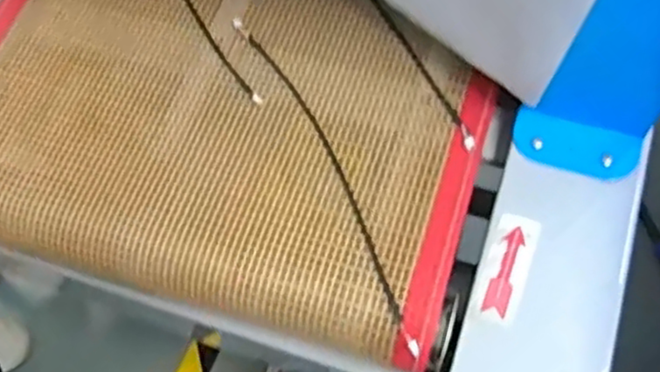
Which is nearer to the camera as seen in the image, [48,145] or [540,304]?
[540,304]

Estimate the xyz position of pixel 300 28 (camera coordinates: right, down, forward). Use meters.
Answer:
(-0.023, -0.119, 0.518)

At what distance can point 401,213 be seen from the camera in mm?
441

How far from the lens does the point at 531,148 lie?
446mm

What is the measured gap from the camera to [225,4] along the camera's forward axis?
53.2 centimetres

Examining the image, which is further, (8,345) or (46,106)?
(8,345)

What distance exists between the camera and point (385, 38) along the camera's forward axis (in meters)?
0.511

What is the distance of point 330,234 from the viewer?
1.460 feet

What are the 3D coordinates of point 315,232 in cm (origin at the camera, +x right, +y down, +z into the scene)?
(-1.0, 3.0, 44.7)

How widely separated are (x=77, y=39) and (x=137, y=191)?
0.139 meters

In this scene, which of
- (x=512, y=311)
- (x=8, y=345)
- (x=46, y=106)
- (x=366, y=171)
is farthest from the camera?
(x=8, y=345)

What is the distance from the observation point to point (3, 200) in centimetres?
48.2

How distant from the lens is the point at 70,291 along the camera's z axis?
3.608ft

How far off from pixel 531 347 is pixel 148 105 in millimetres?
310

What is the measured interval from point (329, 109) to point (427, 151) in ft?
0.256

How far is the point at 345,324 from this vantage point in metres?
0.424

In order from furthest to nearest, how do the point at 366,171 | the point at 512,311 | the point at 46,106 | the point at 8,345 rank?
the point at 8,345, the point at 46,106, the point at 366,171, the point at 512,311

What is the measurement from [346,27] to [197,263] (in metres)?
0.209

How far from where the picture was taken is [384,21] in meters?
0.519

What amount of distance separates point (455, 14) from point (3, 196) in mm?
335

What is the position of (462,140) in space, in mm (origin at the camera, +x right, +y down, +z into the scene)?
(90, -31, 461)

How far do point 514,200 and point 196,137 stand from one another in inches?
8.77

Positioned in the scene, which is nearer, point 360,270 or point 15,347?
point 360,270
